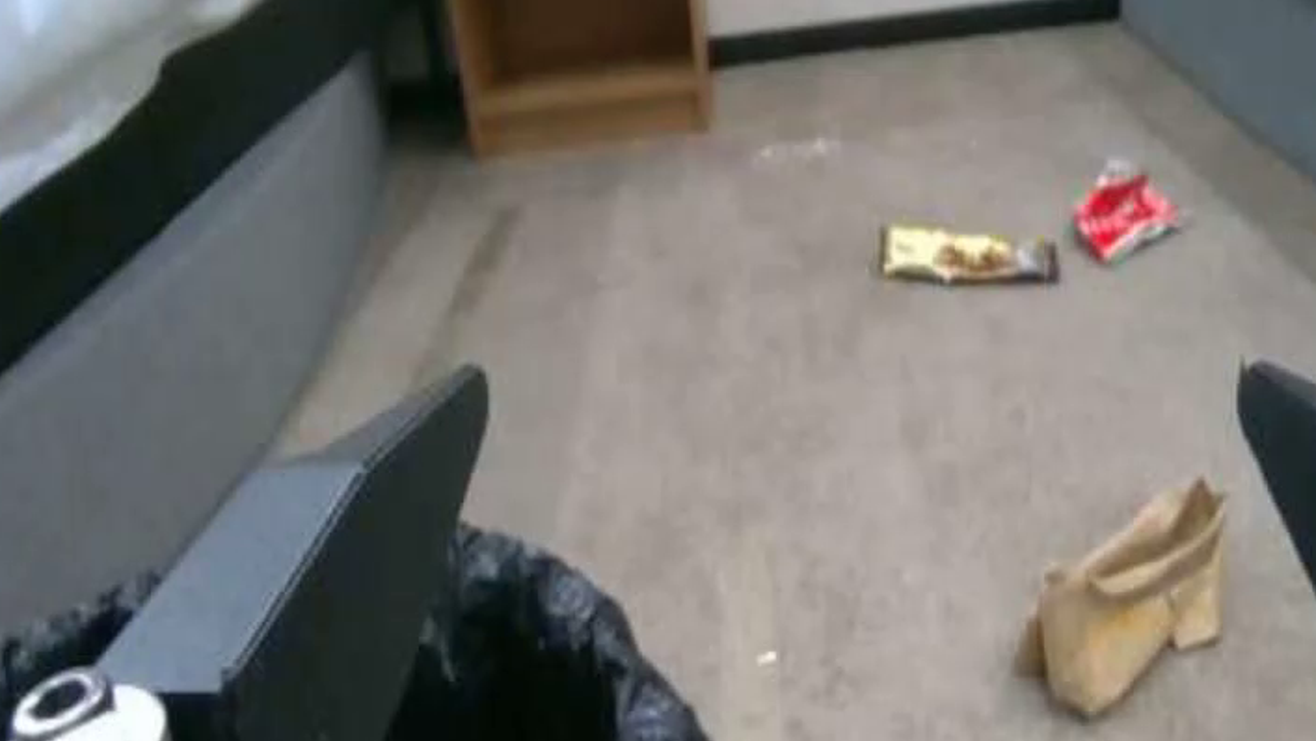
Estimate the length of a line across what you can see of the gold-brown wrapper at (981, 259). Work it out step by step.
Physical span ≈ 20.3 cm
Edges: (879, 249), (1057, 267)
Span in the image = √((1057 - 879)² + (267 - 249)²) = 179 px
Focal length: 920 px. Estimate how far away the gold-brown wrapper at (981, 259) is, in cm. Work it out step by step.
Distance from the camera = focal length × physical span / span in the image = 920 × 20.3 / 179 = 104.3 cm
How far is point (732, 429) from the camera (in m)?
0.870
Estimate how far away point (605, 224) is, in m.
1.277
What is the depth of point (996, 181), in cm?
126.8
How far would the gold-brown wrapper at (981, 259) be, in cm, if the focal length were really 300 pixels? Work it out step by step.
Distance from the camera = focal length × physical span / span in the image = 300 × 20.3 / 179 = 34.0 cm
